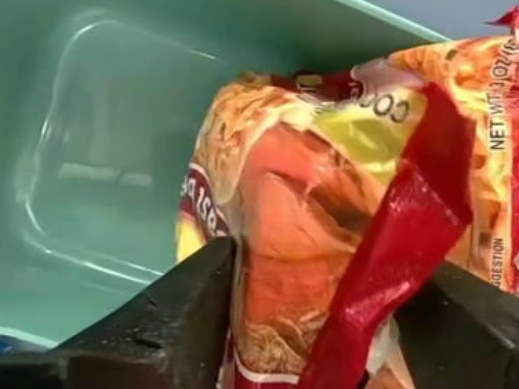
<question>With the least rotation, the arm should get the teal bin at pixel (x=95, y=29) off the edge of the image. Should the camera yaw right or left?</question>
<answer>right</answer>
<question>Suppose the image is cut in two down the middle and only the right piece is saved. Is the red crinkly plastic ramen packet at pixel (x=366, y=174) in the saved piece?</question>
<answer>yes</answer>
